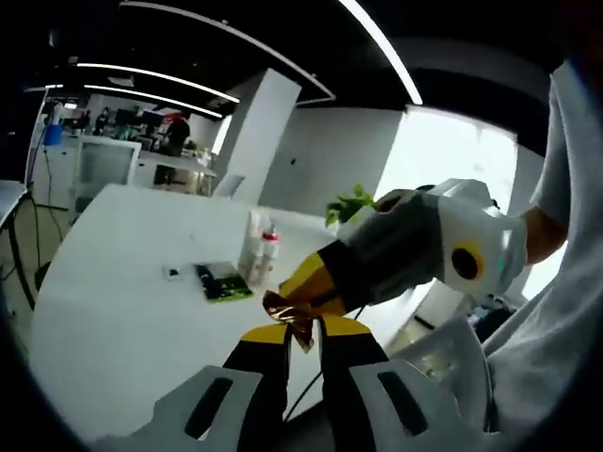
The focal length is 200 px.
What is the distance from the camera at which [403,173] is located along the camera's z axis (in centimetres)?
233.2

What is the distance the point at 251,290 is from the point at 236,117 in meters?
3.081

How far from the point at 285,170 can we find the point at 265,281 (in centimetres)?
339.5

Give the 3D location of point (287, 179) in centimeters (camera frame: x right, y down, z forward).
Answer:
(-31.5, -85.4, 359.3)

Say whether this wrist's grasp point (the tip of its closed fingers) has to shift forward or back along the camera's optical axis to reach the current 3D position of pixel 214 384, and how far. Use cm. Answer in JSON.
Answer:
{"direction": "back", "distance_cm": 8.0}

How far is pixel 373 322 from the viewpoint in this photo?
1.603 ft

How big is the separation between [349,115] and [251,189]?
2017 mm

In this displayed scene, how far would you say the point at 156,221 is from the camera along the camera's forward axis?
22.26 inches

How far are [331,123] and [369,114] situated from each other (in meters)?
0.722

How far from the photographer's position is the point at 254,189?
3104 mm

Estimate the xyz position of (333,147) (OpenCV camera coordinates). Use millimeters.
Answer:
(452, -1269, 3037)

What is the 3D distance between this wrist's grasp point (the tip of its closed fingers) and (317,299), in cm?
1.1

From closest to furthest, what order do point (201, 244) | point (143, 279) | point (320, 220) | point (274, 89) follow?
point (143, 279) → point (201, 244) → point (320, 220) → point (274, 89)

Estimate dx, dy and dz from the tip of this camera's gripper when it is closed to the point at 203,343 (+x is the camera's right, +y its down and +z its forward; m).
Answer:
(-0.164, 0.143, 0.134)

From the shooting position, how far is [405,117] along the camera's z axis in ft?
7.547

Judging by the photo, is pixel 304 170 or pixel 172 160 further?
pixel 304 170

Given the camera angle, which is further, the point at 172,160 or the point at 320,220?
the point at 172,160

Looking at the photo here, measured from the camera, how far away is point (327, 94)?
10.000ft

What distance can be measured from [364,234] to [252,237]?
0.382 m

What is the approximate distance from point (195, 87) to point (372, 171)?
4.594m

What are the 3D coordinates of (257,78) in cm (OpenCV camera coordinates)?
(-75.3, -234.4, 248.5)

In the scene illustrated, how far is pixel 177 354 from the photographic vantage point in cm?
21.0

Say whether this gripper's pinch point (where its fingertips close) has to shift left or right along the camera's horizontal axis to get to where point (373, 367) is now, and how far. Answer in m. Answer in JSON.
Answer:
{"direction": "right", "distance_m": 0.026}

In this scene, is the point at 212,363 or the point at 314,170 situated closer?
the point at 212,363

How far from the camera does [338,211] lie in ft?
3.982

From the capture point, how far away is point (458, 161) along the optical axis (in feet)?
5.960

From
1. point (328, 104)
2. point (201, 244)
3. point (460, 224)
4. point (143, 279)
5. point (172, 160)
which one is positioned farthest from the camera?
point (328, 104)
